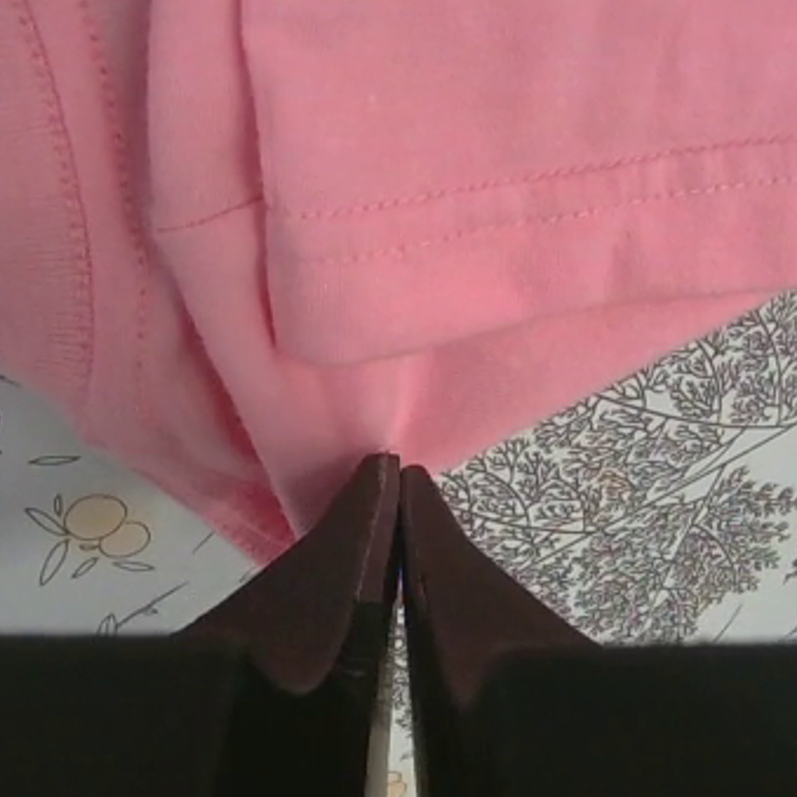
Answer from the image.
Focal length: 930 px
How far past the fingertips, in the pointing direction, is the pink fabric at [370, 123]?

Approx. 0.023 m

